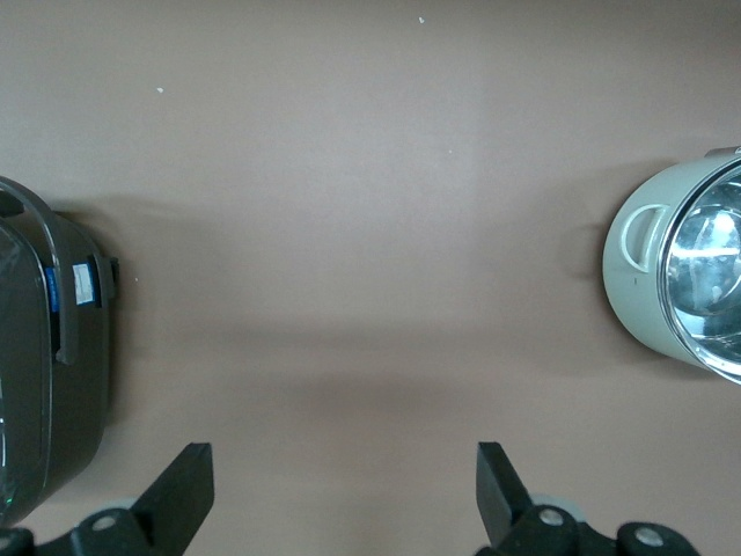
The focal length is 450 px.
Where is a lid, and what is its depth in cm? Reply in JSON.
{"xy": [703, 255], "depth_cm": 53.8}
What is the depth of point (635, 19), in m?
0.548
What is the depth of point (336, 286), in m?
0.586
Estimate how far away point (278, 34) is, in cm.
55.6
